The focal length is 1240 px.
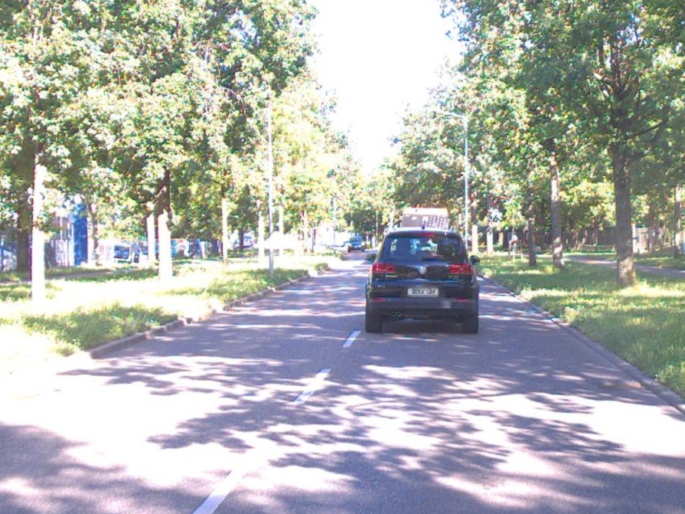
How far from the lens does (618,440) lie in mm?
9363

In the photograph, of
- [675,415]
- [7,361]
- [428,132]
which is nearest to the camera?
[675,415]

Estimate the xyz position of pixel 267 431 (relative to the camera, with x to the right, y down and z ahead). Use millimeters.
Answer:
(-590, 1335, 10075)

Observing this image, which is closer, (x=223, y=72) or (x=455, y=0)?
(x=455, y=0)

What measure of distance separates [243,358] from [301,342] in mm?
2344

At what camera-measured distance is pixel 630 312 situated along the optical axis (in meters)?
22.2

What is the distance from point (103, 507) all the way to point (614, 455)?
11.7 ft

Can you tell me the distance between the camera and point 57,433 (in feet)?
35.3

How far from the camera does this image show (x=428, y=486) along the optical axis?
7794 mm

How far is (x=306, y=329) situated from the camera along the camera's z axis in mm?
21371

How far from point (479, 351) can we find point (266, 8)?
19.0 metres

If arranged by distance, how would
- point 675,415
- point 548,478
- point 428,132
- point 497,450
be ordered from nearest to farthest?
point 548,478 → point 497,450 → point 675,415 → point 428,132

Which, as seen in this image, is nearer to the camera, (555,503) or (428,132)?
(555,503)

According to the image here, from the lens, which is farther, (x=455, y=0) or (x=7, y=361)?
(x=455, y=0)

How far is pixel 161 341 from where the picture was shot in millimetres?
20566

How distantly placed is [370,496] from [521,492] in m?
0.93

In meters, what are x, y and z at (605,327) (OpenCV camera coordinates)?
(4.02, 1.04, 18.67)

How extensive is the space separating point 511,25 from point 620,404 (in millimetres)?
18263

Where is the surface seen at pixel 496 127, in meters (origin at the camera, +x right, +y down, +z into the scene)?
(6.63, -5.33, 53.03)

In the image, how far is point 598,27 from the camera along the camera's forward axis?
2693 centimetres

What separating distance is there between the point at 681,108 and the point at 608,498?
20.9 metres

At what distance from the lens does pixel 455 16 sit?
2845cm

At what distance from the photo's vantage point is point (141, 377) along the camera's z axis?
14.8m
